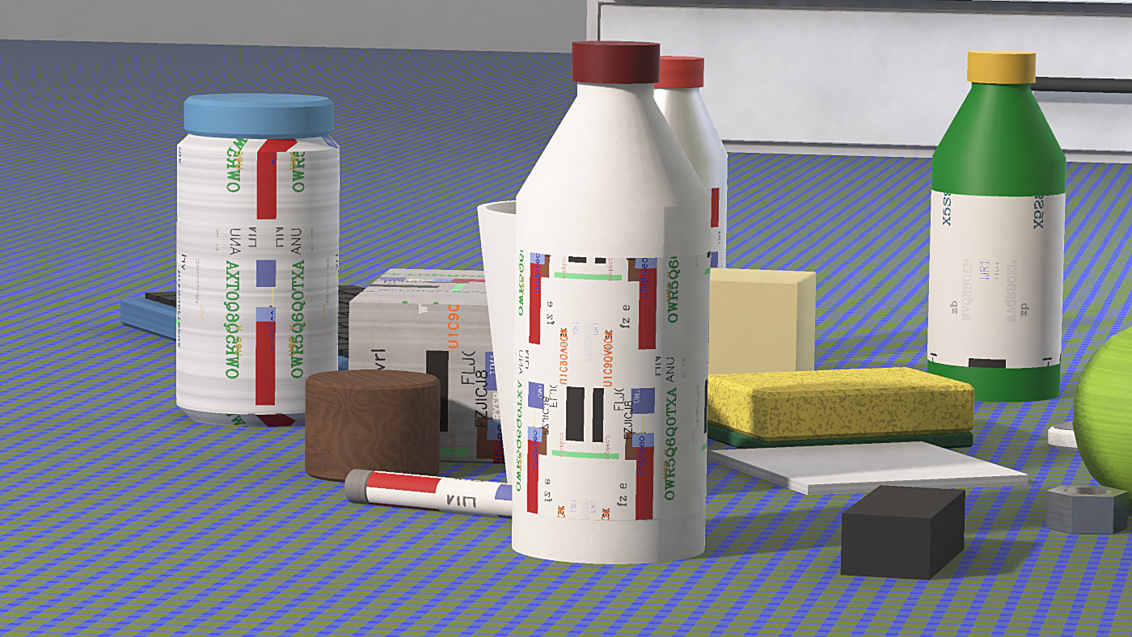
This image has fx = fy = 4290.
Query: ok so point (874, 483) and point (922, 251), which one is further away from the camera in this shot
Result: point (922, 251)
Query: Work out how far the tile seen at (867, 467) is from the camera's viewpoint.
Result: 165 centimetres
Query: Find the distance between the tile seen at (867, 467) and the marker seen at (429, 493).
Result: 19 centimetres
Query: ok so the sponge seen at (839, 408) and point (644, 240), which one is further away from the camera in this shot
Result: the sponge seen at (839, 408)
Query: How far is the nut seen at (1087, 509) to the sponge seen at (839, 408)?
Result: 21 centimetres
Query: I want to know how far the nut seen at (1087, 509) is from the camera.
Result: 152 centimetres
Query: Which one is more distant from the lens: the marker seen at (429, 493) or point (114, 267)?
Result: point (114, 267)
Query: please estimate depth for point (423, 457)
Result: 163 centimetres
